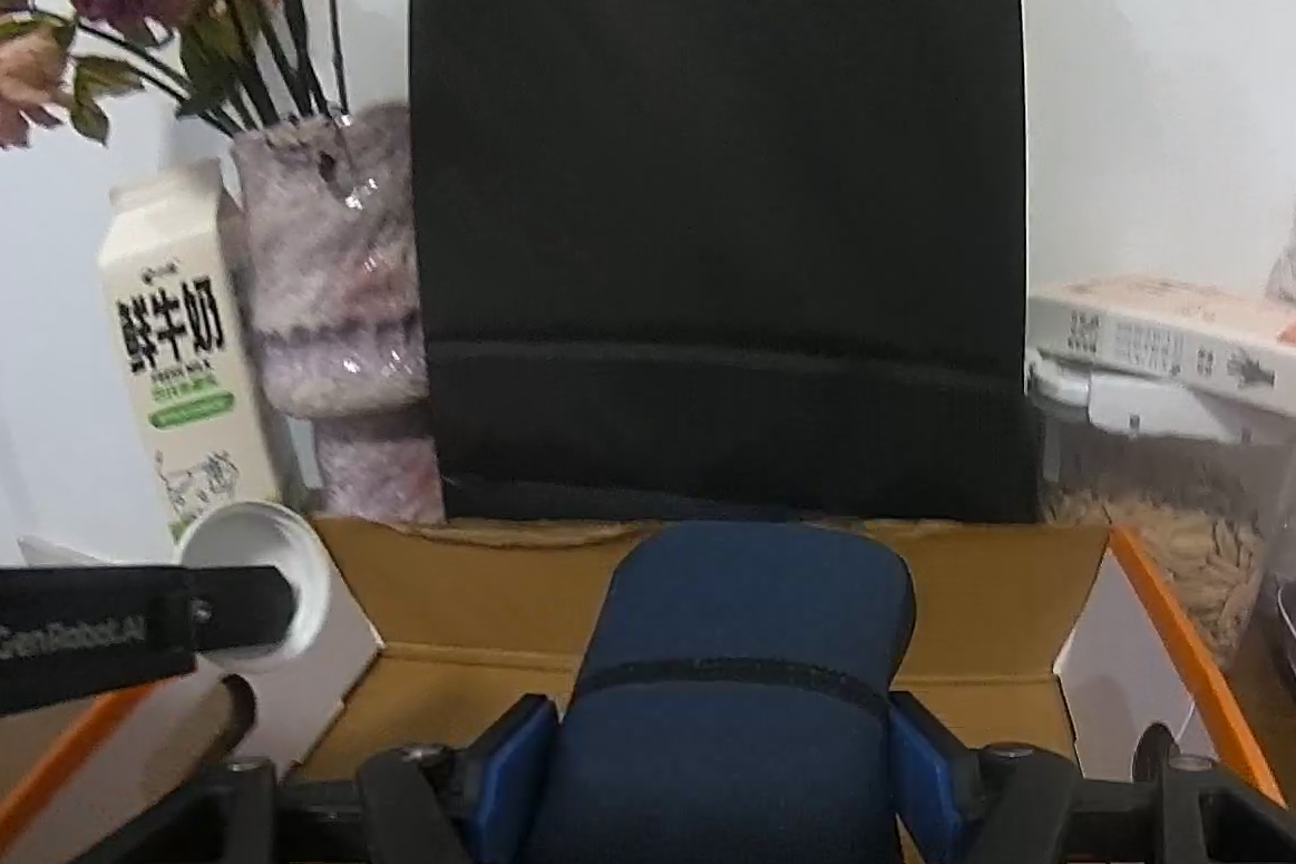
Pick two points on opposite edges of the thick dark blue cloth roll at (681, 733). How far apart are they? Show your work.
Actual size ~ 5.1 cm
Endpoints: (561, 730), (886, 740)
Apparent size = sqrt((886 - 561)**2 + (740 - 730)**2) = 325 px
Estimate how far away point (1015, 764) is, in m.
0.09
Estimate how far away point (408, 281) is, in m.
0.35
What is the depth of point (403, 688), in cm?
32.4
